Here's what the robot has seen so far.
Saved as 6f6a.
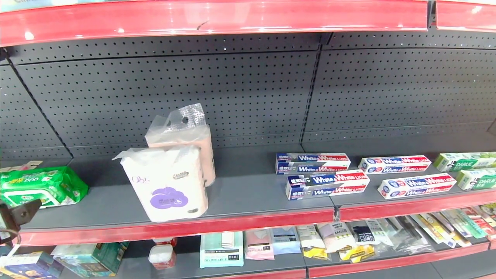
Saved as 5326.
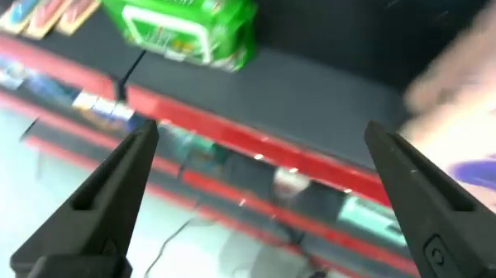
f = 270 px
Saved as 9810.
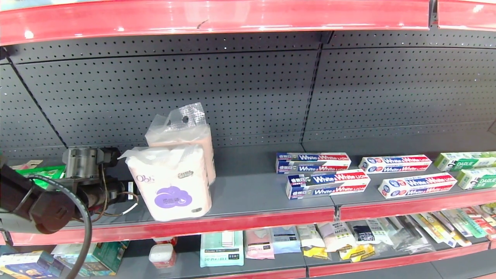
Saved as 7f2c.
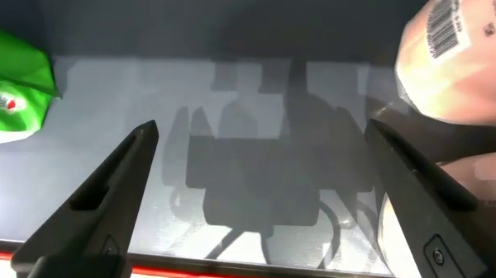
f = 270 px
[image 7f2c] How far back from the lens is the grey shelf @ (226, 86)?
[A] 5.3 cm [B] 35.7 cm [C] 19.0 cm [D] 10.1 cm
C

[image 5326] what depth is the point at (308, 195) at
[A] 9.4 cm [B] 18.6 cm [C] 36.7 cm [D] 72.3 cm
D

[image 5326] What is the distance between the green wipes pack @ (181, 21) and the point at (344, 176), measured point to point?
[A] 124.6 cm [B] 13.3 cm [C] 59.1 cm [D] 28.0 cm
D

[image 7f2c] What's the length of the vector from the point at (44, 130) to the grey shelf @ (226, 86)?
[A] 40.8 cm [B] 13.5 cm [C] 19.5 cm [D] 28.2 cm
B

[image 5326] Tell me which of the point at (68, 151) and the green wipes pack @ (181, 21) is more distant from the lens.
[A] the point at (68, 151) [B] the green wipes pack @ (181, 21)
A

